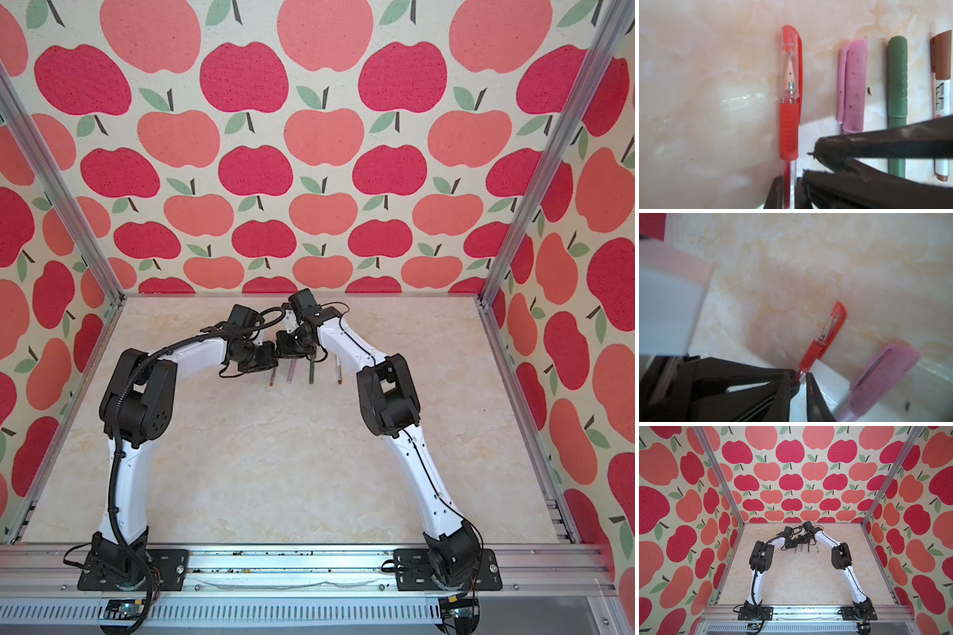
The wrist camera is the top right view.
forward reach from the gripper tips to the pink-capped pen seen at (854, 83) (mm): 37
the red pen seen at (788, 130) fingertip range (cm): 3.0
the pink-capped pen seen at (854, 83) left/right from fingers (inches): right 1.8
